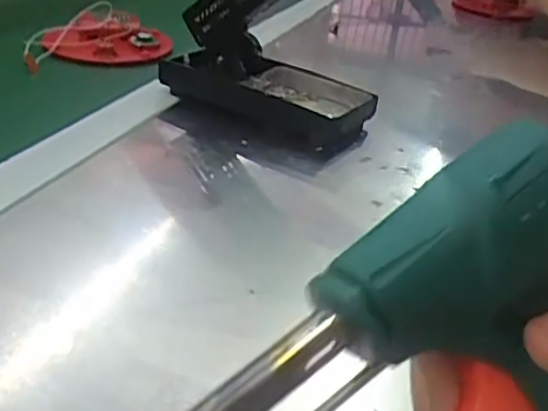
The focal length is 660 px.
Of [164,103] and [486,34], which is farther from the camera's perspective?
[486,34]

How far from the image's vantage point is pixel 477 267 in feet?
0.573

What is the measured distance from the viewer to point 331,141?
19.32 inches

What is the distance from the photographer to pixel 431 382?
20.1 cm

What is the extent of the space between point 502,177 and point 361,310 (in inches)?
2.14

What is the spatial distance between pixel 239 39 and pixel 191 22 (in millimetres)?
43

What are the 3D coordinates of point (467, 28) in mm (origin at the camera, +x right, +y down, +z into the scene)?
(319, -291, 1082)

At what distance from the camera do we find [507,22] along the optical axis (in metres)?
1.040

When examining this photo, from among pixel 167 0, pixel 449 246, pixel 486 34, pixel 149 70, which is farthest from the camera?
pixel 167 0

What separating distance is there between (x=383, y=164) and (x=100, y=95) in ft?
1.092

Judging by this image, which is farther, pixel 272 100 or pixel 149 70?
pixel 149 70

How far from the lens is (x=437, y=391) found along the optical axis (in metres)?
0.200

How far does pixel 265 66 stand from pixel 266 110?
0.082m

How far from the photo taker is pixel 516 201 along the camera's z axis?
0.176 m

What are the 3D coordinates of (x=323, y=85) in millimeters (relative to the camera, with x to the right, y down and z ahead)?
(42, -102, 556)

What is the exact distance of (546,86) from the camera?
111.7 centimetres

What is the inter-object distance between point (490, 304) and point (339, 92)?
1.287ft

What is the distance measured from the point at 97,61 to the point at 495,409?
0.548 m

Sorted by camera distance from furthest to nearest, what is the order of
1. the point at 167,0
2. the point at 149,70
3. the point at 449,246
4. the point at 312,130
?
the point at 167,0 → the point at 149,70 → the point at 312,130 → the point at 449,246

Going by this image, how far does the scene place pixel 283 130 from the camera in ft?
1.670

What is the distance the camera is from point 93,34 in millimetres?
690

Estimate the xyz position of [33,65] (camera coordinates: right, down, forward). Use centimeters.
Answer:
(-21.7, -12.7, 59.8)

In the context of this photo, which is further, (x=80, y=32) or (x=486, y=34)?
(x=486, y=34)
